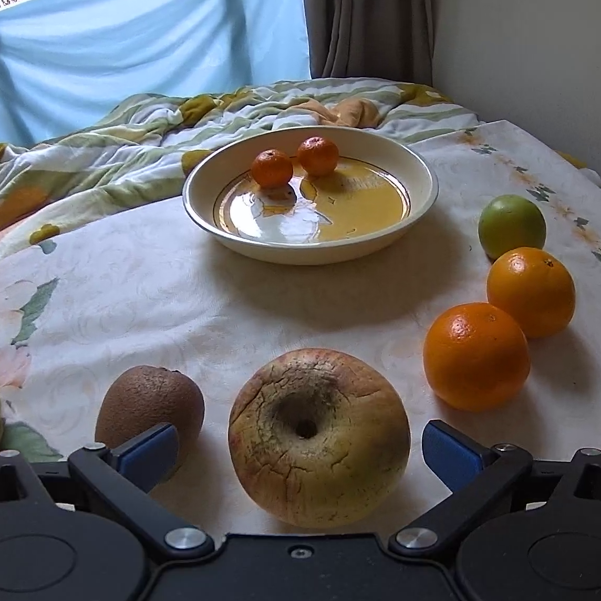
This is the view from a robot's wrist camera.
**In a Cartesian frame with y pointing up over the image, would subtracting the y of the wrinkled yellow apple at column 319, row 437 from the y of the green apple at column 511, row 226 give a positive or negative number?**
Positive.

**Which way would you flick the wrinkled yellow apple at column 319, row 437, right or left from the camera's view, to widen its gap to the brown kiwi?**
Right.

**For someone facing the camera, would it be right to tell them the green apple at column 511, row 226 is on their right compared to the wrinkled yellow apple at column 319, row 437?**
No.

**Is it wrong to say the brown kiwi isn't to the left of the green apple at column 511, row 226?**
Yes.

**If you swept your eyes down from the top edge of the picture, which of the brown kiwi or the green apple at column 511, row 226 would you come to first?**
The green apple.

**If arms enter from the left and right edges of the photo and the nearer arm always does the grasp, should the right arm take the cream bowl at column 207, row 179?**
No.

